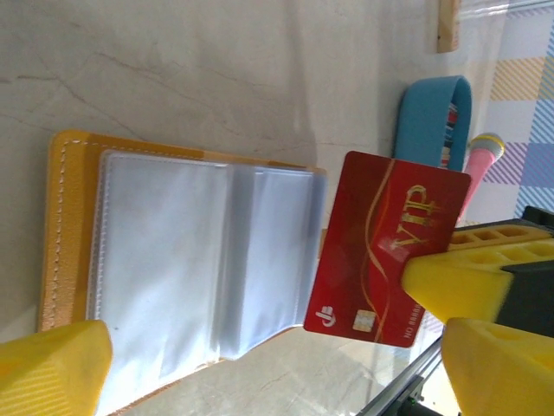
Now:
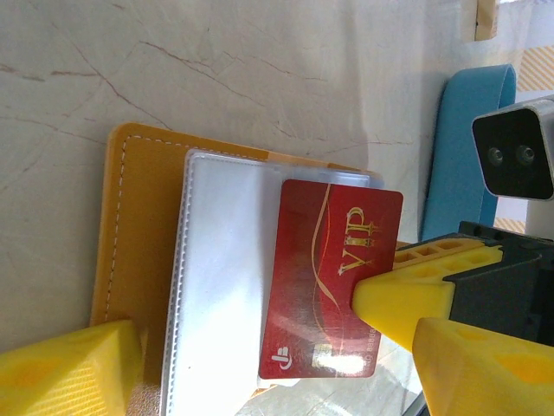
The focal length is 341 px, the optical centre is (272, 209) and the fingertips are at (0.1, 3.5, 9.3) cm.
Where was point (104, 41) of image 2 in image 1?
[62, 52]
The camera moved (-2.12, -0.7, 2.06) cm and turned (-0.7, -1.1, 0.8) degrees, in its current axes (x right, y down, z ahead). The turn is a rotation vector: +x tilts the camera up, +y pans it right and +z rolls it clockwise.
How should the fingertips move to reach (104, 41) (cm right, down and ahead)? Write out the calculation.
Match in image 1: (62, 52)
Lens distortion: small
With the camera's turn undone = (62, 52) rotated by (0.7, 1.1, -0.8) degrees = (68, 52)
Parallax in x = 68 − 104 = -36 px
Pixels from centre = 68 − 272 = -204 px
Depth = (focal length × move right − pixels from centre × move ahead) ÷ parallax = (341 × (-2.12) − (-204) × 2.06) ÷ (-36) = (-722.92 − (-420.24)) ÷ (-36) = -302.68 ÷ (-36) = 8.4 cm
Right of the camera = (x − centre x) × depth ÷ focal length = (104 − 272) × 8.4 ÷ 341 = -4.1 cm
Down from the camera = (y − centre y) × depth ÷ focal length = (41 − 209) × 8.4 ÷ 341 = -4.1 cm
Offset = (right, down, depth) − fingertips = (-4.1, -4.1, 8.4) − (0.1, 3.5, 9.3) = (-4.2, -7.6, -0.9) cm
Is that point where the fingertips would close? no
